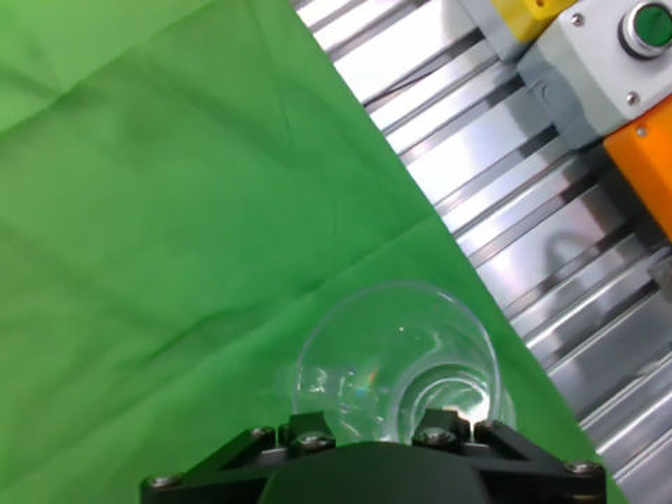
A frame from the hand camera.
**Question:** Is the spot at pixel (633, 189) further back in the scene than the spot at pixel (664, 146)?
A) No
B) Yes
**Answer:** B) Yes

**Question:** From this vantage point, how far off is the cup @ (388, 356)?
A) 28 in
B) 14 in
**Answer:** B) 14 in

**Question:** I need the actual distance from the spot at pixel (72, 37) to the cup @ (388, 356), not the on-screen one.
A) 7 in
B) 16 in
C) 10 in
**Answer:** C) 10 in

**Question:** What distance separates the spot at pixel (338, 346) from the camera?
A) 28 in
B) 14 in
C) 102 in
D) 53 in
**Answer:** B) 14 in

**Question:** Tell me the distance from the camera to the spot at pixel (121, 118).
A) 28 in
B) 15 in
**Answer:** B) 15 in

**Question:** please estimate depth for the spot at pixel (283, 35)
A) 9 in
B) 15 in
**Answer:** B) 15 in

